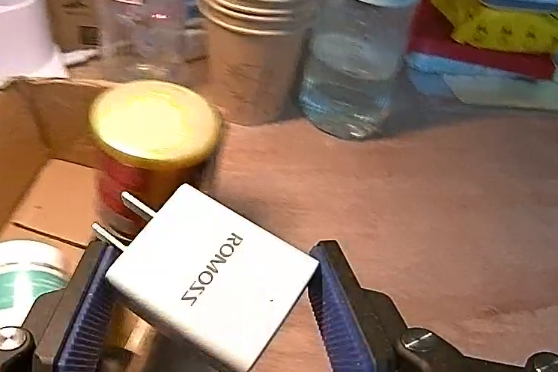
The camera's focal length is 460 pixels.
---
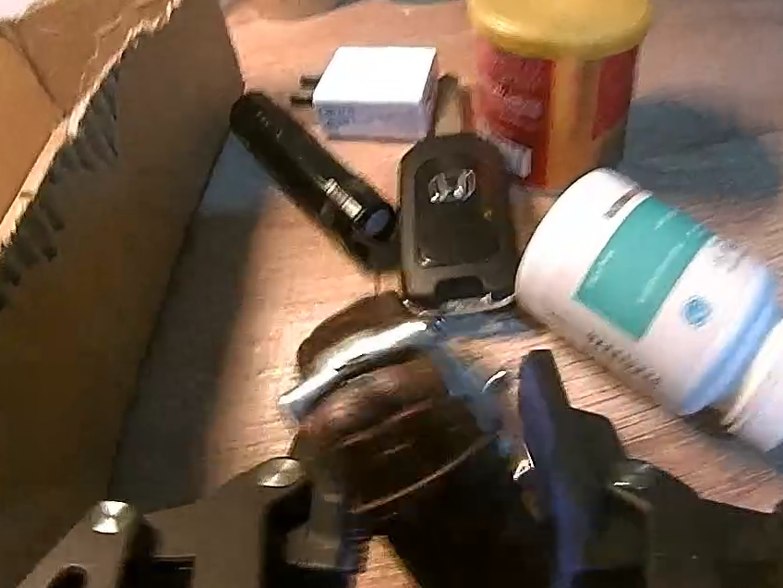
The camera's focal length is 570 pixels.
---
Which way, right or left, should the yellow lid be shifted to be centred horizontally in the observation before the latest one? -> Right
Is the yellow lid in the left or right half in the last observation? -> Right
